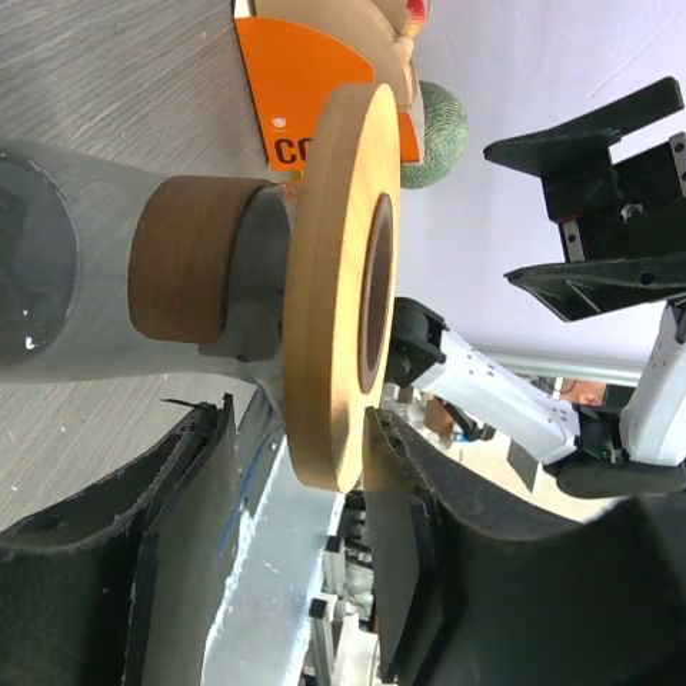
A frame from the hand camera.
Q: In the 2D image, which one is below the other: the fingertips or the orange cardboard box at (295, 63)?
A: The fingertips
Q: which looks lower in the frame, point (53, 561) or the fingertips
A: Point (53, 561)
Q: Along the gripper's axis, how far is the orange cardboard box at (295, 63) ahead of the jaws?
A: 32.6cm
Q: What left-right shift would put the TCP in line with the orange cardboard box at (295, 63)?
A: Left 0.5cm
